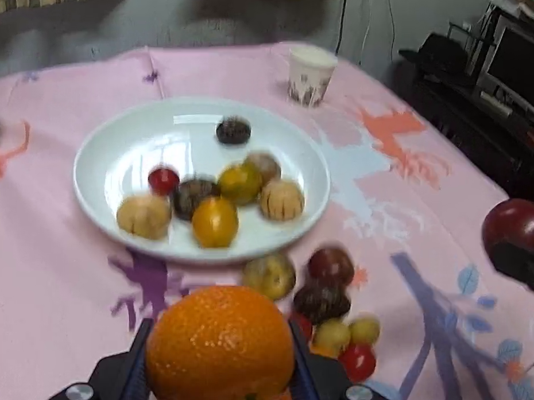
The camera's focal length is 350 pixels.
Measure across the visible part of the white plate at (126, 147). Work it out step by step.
Physical size ≈ 24.7 cm
Edges: (72, 173), (331, 188)
Size in pixels = √((331 − 72)² + (188 − 173)²) = 259 px
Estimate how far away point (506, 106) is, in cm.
89.4
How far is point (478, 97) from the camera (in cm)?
93.5
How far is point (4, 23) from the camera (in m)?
0.737
